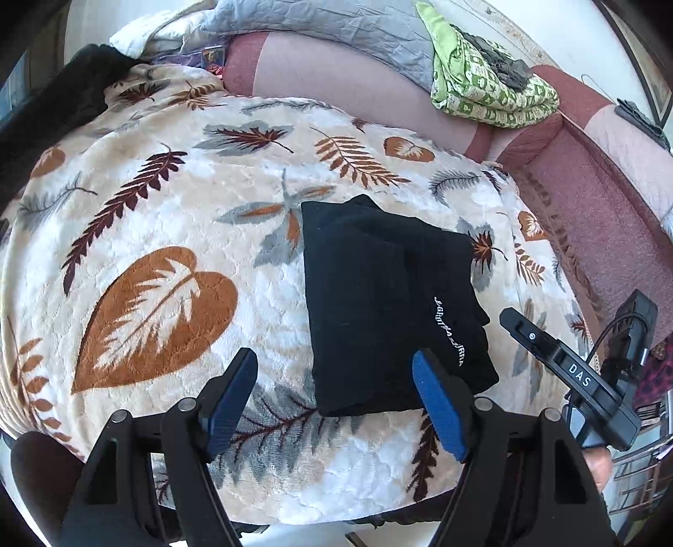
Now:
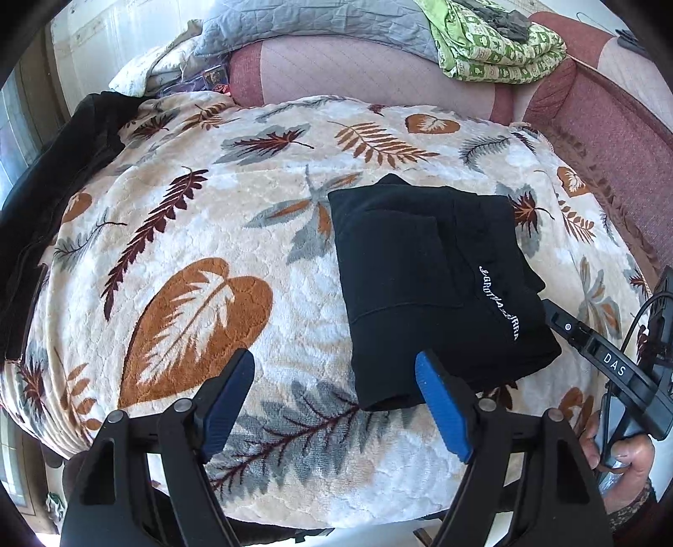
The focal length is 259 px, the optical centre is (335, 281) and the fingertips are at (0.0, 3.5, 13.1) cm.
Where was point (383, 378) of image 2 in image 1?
[346, 386]
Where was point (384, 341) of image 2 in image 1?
[345, 355]
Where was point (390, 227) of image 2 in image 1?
[362, 249]
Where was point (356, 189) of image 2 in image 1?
[332, 204]
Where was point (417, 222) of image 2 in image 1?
[387, 248]
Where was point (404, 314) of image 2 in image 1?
[366, 330]
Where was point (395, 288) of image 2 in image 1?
[359, 308]
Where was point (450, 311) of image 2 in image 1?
[405, 334]
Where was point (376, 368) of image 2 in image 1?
[339, 377]
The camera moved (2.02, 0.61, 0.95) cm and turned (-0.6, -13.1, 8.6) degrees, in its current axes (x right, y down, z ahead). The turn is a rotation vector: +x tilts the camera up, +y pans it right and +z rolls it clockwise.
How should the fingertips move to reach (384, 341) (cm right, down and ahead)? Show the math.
In image 1: (345, 355)
Lens distortion: small
Corrected for the turn = (345, 355) rotated by (0.6, 13.1, -8.6) degrees = (417, 348)
Disparity in x = 417 - 384 = 33 px
Pixels from centre = 417 - 335 = 82 px
Depth = (focal length × move right - pixels from centre × move ahead) / disparity = (259 × 2.02 - 82 × 0.95) / 33 = (523.18 - 77.9) / 33 = 445.28 / 33 = 13.5 cm
Right of the camera ≈ 2.7 cm
Down from the camera ≈ 3.2 cm
Offset = (right, down, depth) - fingertips = (2.7, 3.2, 13.5) - (0.0, 3.5, 13.1) = (2.7, -0.3, 0.4) cm
Between the fingers? maybe
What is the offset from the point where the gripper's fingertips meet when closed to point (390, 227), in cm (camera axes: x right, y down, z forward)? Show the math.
In image 1: (362, 249)
Lens distortion: too large to triangulate
Estimated depth ≈ 17.9 cm
Right of the camera ≈ 4.0 cm
Down from the camera ≈ -3.9 cm
Offset = (right, down, depth) - fingertips = (4.0, -3.9, 17.9) - (0.0, 3.5, 13.1) = (4.0, -7.4, 4.8) cm
Between the fingers? no
